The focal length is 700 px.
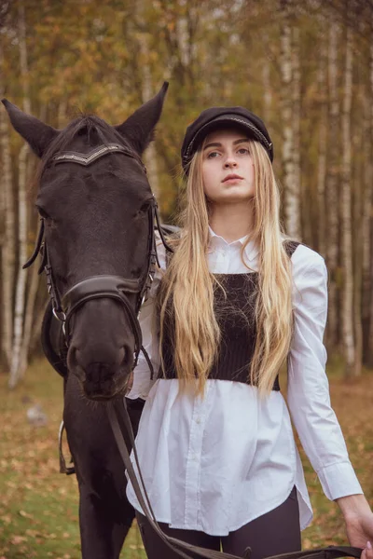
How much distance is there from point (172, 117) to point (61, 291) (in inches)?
494

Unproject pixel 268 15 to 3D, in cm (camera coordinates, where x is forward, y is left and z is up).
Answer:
(1495, -175, 568)

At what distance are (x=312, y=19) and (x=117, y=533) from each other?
54.6 feet

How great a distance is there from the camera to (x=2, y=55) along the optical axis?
594 inches

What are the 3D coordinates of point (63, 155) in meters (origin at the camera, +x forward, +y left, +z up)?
(2.46, 0.43, 0.44)

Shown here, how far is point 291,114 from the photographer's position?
13.2 metres

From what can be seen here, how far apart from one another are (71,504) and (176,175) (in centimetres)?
542

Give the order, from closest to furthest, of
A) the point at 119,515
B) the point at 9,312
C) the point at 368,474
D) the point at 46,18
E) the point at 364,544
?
1. the point at 364,544
2. the point at 119,515
3. the point at 368,474
4. the point at 46,18
5. the point at 9,312

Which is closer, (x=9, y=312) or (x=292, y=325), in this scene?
(x=292, y=325)

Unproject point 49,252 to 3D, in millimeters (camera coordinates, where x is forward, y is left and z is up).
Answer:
(2406, 472, 92)

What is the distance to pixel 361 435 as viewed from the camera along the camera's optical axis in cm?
999

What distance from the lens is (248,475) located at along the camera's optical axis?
7.85 feet

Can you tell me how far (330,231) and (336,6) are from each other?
9375 mm

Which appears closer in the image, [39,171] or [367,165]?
[39,171]

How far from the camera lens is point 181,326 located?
2473 millimetres

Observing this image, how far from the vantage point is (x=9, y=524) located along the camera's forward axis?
21.2 feet

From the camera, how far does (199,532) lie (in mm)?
2396

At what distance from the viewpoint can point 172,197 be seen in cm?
1653

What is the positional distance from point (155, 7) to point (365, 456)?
913 cm

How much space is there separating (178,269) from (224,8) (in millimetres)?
13822

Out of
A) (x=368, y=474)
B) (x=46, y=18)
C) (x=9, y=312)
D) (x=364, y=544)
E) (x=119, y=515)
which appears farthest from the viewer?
(x=9, y=312)

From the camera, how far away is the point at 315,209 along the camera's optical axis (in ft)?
81.6
